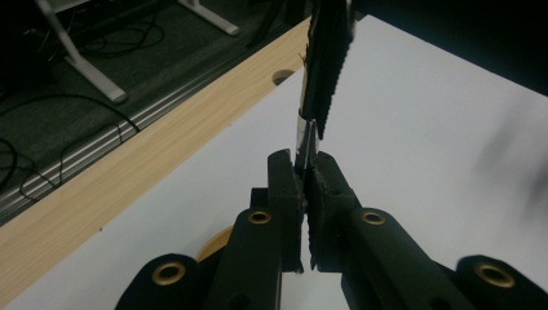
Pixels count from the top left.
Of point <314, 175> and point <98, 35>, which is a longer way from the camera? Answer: Point <98, 35>.
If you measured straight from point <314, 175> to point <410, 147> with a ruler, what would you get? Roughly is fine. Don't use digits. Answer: Fourteen inches.
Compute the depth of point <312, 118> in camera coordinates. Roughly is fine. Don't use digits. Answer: Three inches.
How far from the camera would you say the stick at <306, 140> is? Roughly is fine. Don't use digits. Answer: Three inches.
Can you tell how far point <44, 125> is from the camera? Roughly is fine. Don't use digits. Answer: Forty-eight inches.
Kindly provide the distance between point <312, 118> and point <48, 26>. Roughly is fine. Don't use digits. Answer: Seventy-four inches.
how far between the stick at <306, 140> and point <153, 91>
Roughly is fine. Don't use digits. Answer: Fifty-seven inches.
